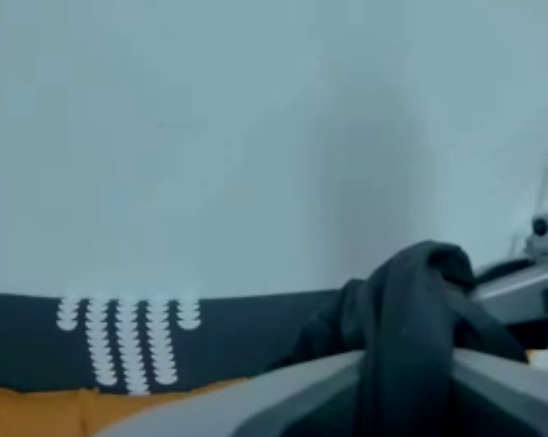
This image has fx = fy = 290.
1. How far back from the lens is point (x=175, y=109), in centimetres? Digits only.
59.2
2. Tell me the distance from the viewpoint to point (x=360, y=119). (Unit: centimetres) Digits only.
65.7
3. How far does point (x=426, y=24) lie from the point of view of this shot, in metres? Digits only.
0.589
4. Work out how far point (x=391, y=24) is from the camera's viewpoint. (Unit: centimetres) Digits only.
58.3
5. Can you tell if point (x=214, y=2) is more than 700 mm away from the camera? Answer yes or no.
No
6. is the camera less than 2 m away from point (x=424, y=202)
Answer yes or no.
Yes
